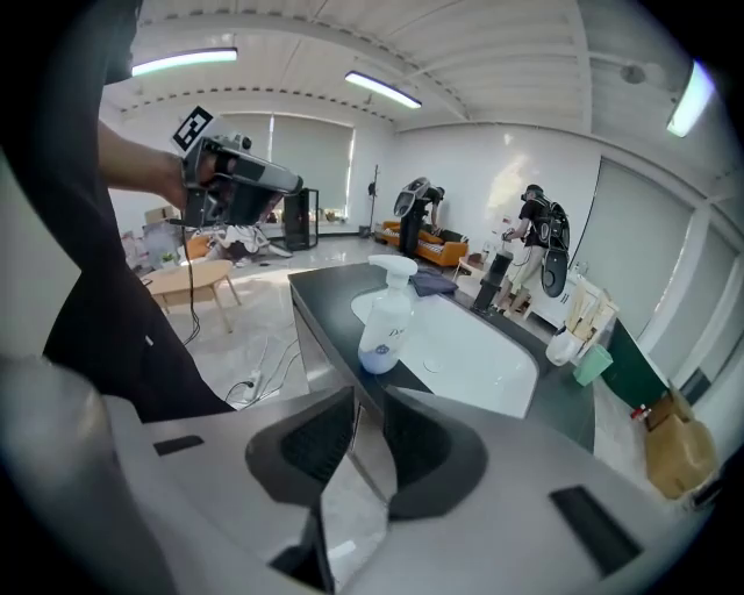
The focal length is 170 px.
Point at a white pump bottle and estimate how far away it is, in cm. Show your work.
Pixel: (387, 316)
Edge pixels: (370, 313), (411, 318)
Apparent span = sqrt((411 - 370)^2 + (318 - 313)^2) = 41 px
Physical span: about 5.0 cm
Distance from the camera = focal length * physical span / apparent span = 170 * 5.0 / 41 = 20.7 cm
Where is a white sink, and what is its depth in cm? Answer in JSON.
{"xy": [488, 349], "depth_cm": 36.5}
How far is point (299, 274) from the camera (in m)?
0.50
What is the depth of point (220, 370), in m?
0.88
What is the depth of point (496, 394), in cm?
26.4
